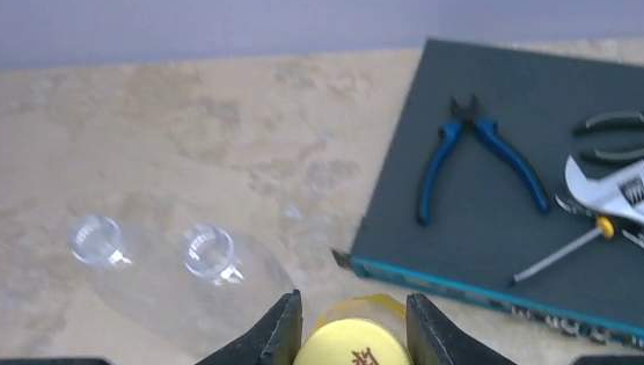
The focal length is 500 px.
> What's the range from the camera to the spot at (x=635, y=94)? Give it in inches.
about 19.0 inches
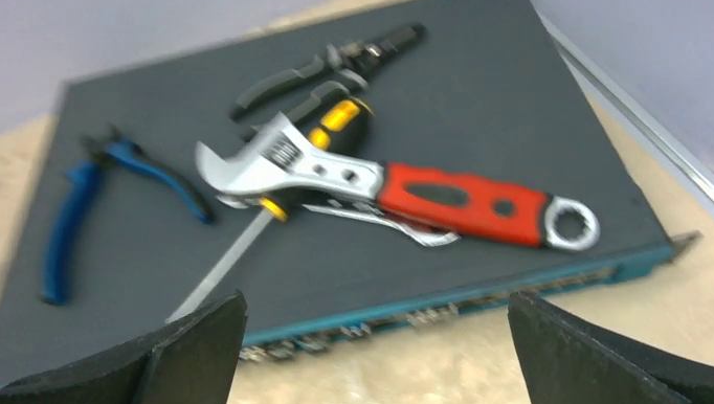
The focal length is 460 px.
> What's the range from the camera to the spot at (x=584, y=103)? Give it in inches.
about 12.3 inches
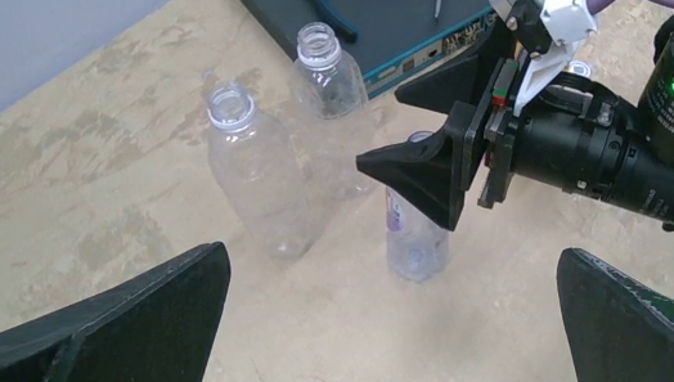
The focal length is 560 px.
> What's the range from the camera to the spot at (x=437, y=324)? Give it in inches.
about 19.7 inches
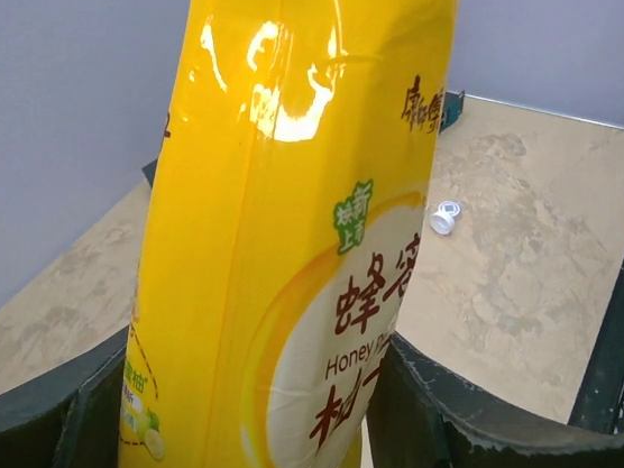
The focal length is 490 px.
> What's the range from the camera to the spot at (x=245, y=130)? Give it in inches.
about 2.9 inches
